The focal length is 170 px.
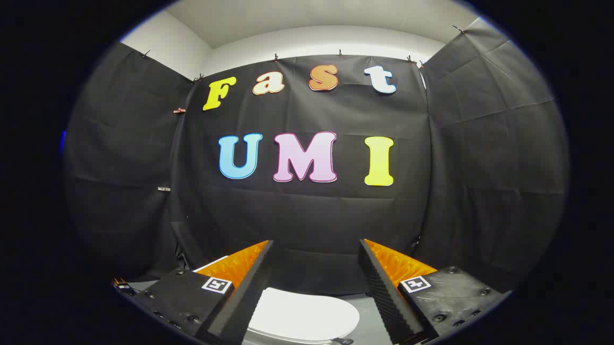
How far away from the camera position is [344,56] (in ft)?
3.165

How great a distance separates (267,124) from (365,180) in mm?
681

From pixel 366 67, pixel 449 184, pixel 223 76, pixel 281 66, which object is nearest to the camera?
pixel 449 184

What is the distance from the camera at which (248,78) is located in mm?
1092

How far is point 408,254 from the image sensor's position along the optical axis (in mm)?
800

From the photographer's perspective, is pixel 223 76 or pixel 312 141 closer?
pixel 312 141

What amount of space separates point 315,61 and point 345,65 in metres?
0.217

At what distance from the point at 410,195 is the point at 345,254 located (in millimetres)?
515

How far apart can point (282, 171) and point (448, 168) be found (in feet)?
3.015

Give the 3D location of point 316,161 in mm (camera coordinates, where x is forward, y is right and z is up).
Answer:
(925, 49, 68)

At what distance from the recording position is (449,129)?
68.7 centimetres

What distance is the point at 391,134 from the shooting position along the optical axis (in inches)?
33.92

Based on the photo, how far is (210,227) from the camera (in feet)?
3.361

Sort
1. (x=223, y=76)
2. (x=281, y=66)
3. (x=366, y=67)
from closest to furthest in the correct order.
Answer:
(x=366, y=67) → (x=281, y=66) → (x=223, y=76)

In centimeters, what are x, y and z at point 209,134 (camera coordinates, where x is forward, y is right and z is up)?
(108.6, -70.0, 30.8)

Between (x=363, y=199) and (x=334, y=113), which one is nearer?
(x=363, y=199)

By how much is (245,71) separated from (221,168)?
0.892m

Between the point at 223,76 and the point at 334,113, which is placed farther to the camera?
the point at 223,76

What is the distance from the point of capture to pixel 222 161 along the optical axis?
1038 mm

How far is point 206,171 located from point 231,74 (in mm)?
917

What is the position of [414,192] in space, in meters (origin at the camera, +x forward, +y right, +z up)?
(0.813, 0.579, -0.123)

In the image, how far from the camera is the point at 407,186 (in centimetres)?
82.2

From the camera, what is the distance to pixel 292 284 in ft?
2.964
